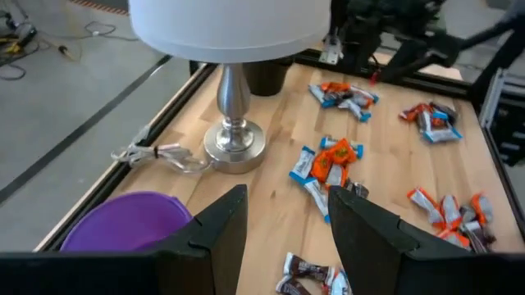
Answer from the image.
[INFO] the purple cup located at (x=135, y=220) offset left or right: 19.7 centimeters to the left
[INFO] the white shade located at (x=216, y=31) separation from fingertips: 20.6 centimeters
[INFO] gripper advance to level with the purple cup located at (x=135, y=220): 22.5 centimeters
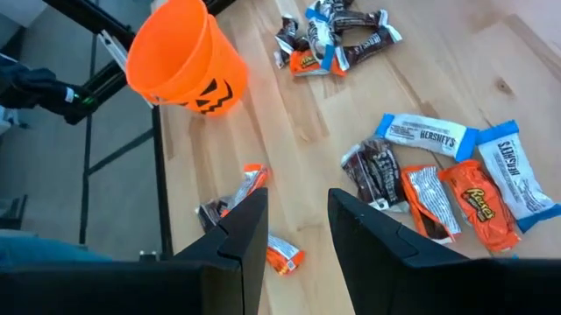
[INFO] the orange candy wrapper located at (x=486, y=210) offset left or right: 16.4 centimeters to the right
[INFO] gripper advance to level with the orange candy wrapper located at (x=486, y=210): 11.2 centimeters
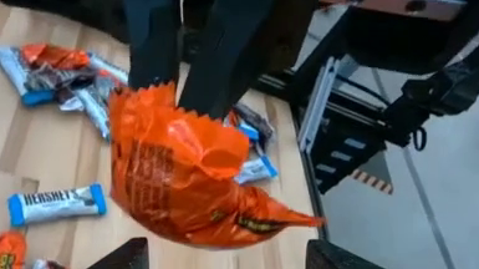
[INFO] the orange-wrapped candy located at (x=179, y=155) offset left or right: 1.3 centimeters to the left
